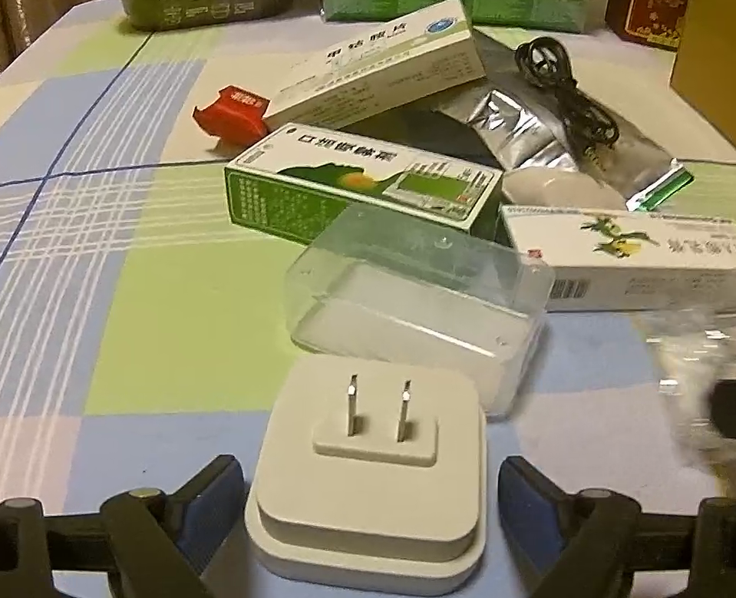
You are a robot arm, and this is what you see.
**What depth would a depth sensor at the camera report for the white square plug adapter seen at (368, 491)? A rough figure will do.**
13 cm

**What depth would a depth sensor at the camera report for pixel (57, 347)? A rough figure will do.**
20 cm

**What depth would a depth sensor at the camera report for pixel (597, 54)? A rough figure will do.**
48 cm

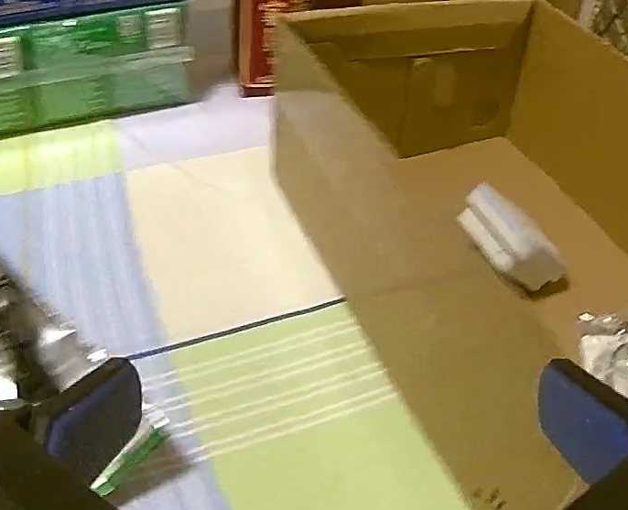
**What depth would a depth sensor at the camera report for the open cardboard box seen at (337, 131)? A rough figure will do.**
36 cm

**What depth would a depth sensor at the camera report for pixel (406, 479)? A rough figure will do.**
33 cm

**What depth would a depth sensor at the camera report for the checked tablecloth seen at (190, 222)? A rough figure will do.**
46 cm

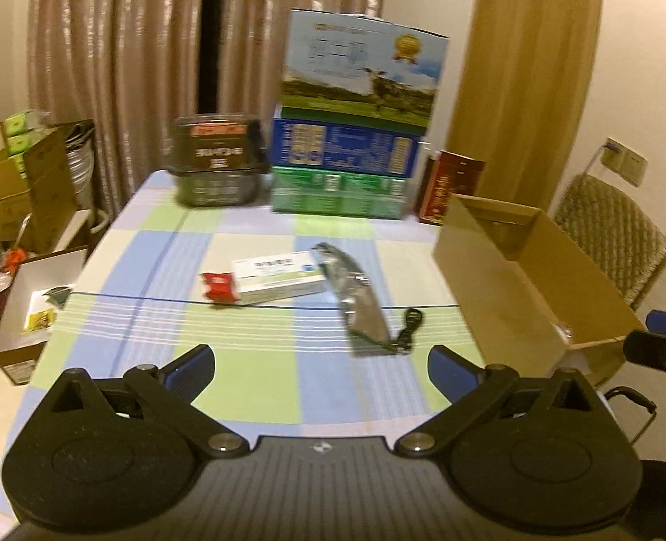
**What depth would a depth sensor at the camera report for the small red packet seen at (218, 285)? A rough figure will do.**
42 cm

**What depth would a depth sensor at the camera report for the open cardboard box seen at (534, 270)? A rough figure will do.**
57 cm

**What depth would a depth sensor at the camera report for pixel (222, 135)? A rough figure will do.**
53 cm

